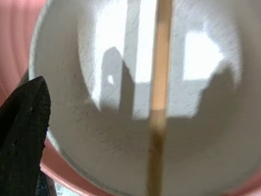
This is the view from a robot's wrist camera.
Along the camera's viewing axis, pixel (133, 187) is 17.2 centimetres out.
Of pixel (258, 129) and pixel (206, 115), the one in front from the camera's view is pixel (258, 129).
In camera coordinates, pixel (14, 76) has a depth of 20.5 centimetres.
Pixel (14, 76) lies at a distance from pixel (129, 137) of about 6.8 centimetres.
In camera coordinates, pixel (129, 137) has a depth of 20.5 centimetres.
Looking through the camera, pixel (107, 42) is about 21.0 centimetres away.
